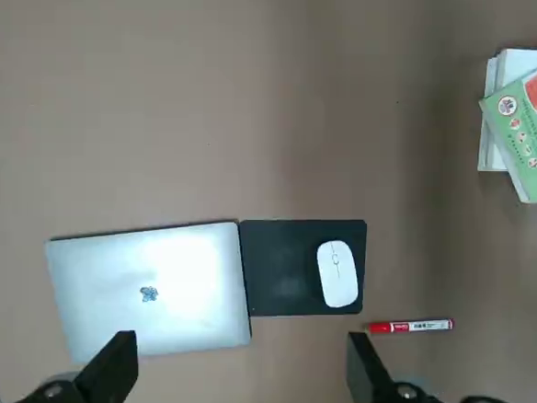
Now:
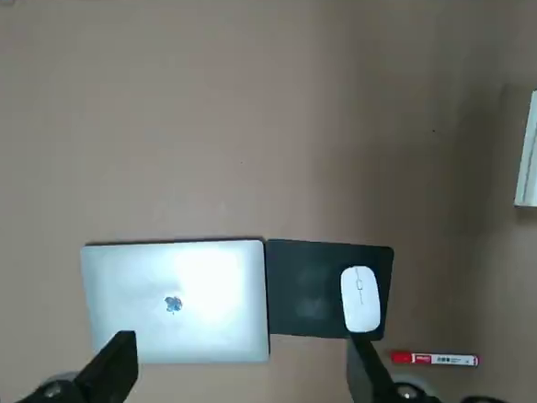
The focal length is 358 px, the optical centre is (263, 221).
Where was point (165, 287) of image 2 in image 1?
[139, 277]
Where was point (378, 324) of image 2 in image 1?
[356, 297]
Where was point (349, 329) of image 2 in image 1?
[329, 305]
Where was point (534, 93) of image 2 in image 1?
[490, 61]
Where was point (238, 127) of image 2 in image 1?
[203, 107]
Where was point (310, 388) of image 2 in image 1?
[294, 367]
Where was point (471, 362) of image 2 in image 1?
[446, 325]
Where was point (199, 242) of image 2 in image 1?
[171, 228]
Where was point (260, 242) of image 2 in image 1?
[234, 224]
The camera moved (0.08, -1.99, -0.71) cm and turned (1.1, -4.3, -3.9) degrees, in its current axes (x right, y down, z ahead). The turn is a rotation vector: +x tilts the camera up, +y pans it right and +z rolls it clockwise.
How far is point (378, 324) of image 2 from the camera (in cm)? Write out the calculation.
Match in image 1: (356, 297)
Lens distortion: small
With the camera's turn undone = (356, 297) rotated by (-1.1, 4.3, 3.9) degrees = (380, 313)
Parallax in y = 313 - 324 = -11 px
Pixels from centre = 313 - 221 = 92 px
Depth = (focal length * move down - pixels from centre * move ahead) / parallax = (358 * (-1.99) - 92 * (-0.71)) / (-11) = (-712.42 - (-65.32)) / (-11) = -647.1 / (-11) = 58.8 cm
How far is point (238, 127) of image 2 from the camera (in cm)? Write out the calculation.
Match in image 1: (203, 107)
Lens distortion: small
With the camera's turn undone = (203, 107) rotated by (-1.1, 4.3, 3.9) degrees = (238, 113)
Parallax in y = 113 - 127 = -14 px
Pixels from centre = 113 - 221 = -108 px
Depth = (focal length * move down - pixels from centre * move ahead) / parallax = (358 * (-1.99) - (-108) * (-0.71)) / (-14) = (-712.42 - 76.68) / (-14) = -789.1 / (-14) = 56.4 cm
